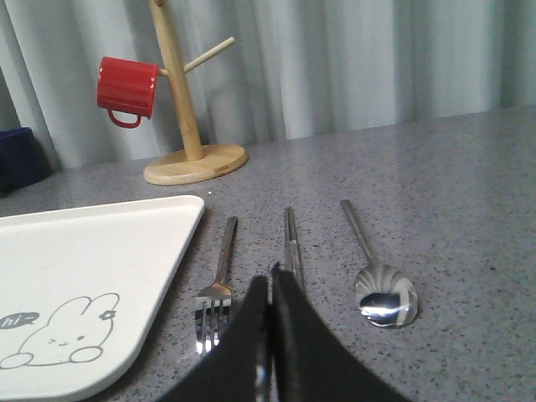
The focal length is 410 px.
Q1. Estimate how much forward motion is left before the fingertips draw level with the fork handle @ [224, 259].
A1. 19.9 centimeters.

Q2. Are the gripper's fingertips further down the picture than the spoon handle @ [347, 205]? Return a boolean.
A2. True.

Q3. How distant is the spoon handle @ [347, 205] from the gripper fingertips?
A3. 29.5 centimeters.

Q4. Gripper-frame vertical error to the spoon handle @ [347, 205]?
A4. 8.3 centimeters down.

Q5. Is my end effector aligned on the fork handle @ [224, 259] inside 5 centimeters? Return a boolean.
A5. False

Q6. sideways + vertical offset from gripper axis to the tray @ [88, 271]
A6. 15.5 centimeters left and 11.8 centimeters down.

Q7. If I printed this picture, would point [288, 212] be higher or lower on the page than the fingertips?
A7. Higher.

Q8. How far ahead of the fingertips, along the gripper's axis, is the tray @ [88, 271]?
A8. 20.8 centimeters.

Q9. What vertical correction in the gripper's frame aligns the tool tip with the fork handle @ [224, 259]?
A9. 10.0 centimeters down.

